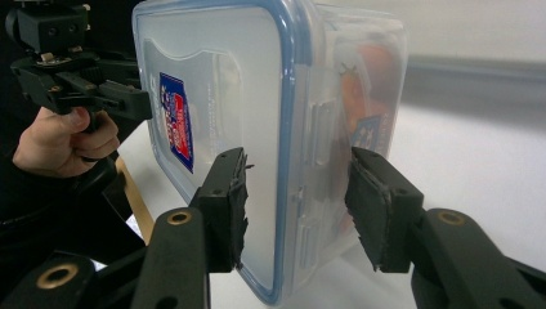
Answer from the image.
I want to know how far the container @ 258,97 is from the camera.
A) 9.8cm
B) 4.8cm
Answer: A) 9.8cm
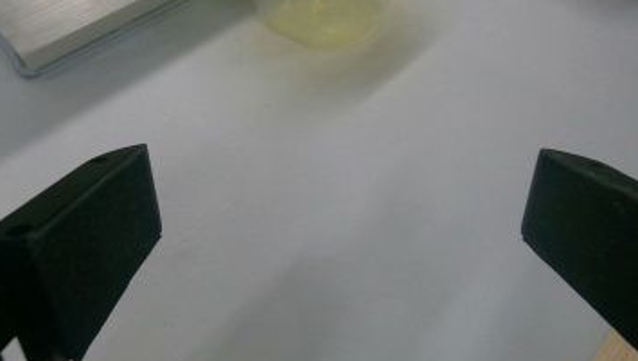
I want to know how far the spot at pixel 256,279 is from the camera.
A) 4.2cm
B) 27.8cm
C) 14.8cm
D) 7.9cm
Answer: C) 14.8cm
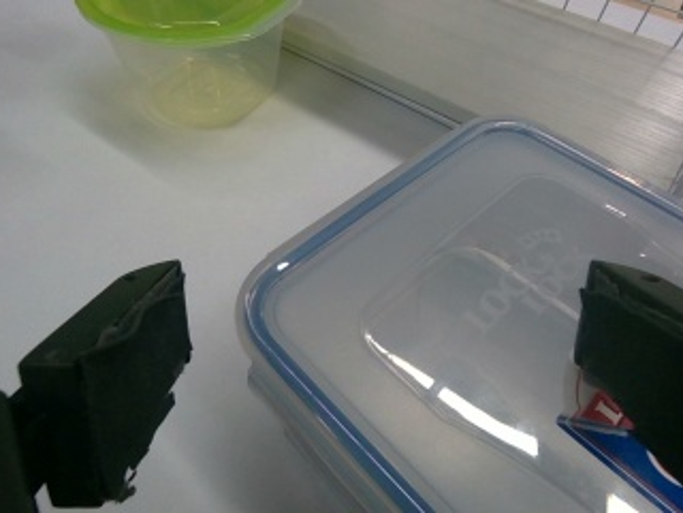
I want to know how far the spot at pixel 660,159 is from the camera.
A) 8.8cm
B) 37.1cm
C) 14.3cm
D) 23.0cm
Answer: D) 23.0cm
